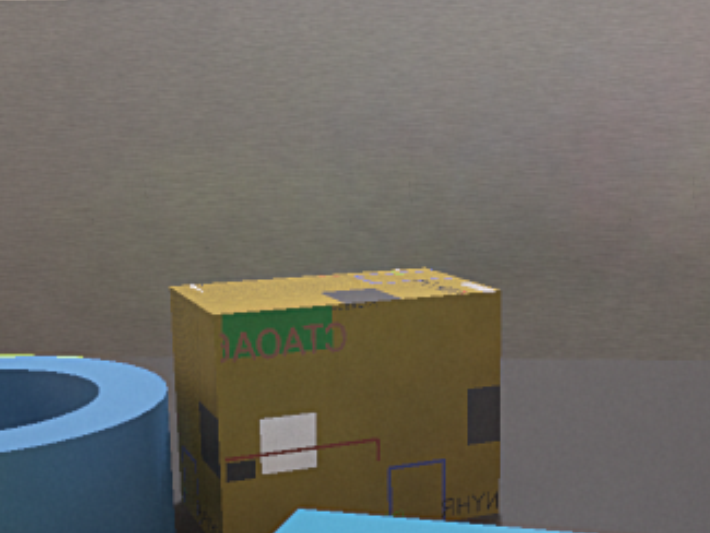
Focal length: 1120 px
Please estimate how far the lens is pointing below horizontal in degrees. 8 deg
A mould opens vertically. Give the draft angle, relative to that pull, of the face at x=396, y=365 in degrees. 0 deg
